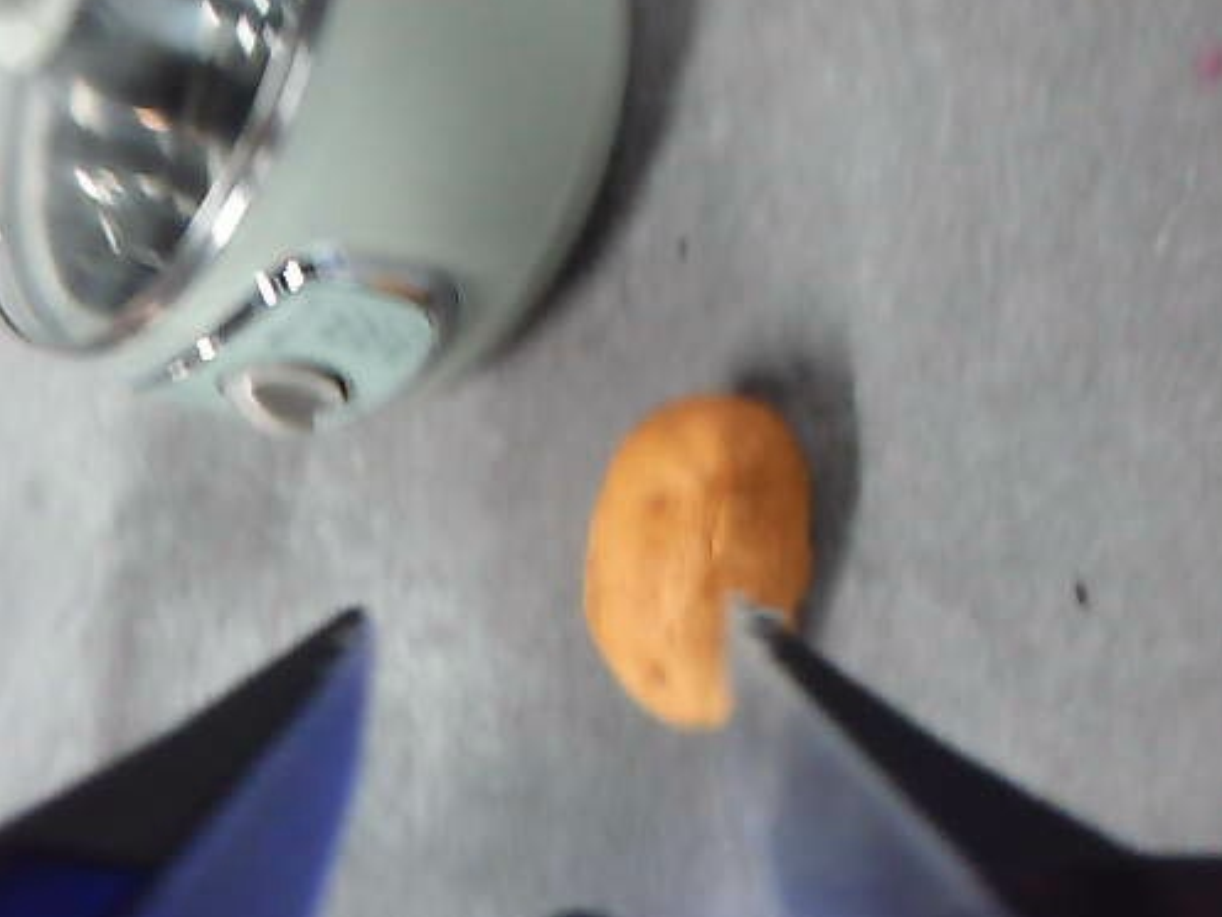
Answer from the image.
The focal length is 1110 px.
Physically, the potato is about 0.09 meters in length.
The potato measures 0.06 meters across.
